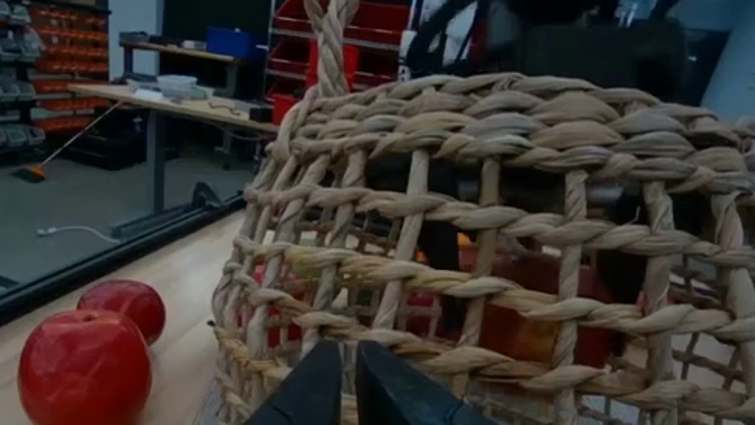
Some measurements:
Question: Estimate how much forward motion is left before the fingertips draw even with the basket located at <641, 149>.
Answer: 1.5 in

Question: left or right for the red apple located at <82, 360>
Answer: left

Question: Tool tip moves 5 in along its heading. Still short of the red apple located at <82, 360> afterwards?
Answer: yes

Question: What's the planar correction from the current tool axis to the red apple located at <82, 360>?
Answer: left: 5.5 in, down: 3.3 in

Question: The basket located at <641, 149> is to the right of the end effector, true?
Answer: yes

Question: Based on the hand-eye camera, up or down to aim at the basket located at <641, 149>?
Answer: up

